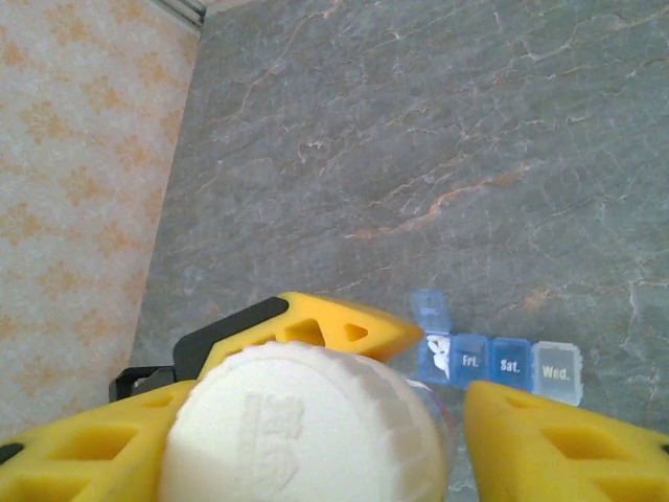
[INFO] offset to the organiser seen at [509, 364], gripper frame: 12.0 centimeters to the right; 12.7 centimeters down; 15.3 centimeters forward.
